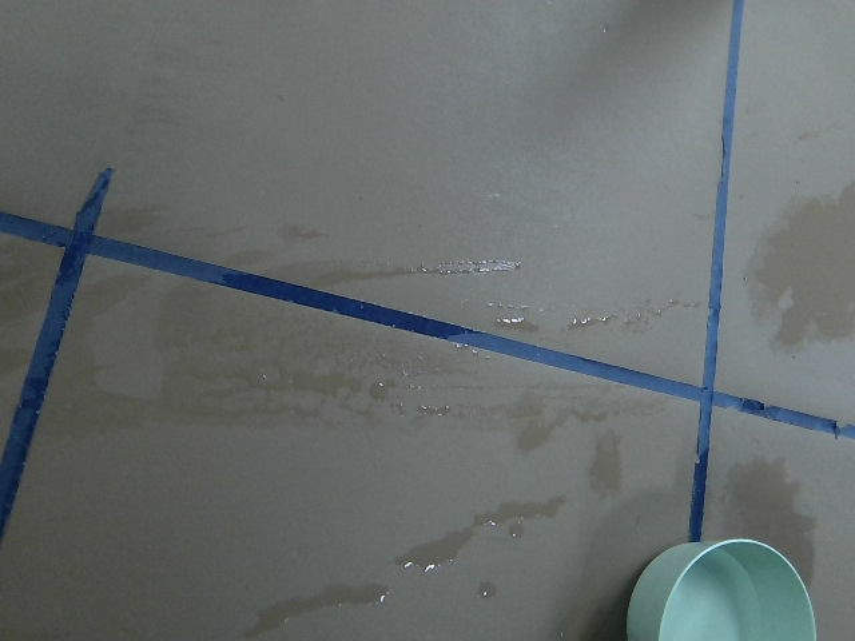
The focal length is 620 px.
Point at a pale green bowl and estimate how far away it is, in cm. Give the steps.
Pixel: (726, 590)
Opposite edges: (633, 590), (806, 590)
Size in the image = 806 - 633 = 173 px
Actual size ≈ 10.7 cm
Depth = focal length × actual size / size in the image = 620 × 10.7 / 173 = 38.3 cm
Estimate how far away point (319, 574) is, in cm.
32.6
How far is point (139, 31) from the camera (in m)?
0.329
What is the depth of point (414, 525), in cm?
34.7
